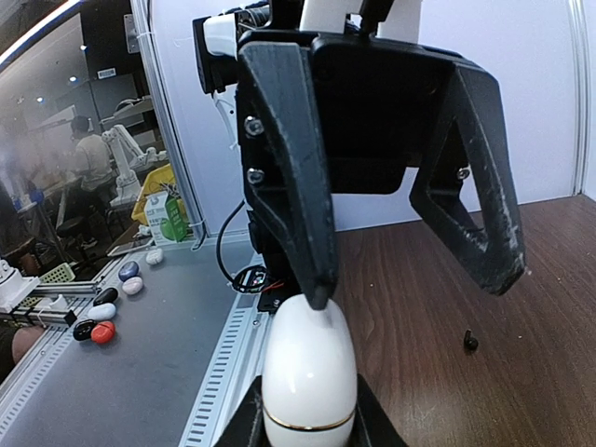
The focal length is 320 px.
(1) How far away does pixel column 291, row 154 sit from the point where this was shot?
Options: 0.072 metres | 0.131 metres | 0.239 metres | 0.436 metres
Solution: 0.072 metres
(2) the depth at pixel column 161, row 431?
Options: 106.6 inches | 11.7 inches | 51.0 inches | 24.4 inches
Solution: 11.7 inches
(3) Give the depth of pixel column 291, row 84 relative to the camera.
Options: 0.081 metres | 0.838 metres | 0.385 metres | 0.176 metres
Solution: 0.081 metres
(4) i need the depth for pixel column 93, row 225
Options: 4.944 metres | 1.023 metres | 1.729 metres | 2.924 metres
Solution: 2.924 metres
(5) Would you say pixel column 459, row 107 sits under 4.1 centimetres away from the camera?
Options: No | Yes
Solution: No
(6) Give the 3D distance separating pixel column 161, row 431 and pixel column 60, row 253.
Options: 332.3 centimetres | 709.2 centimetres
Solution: 332.3 centimetres
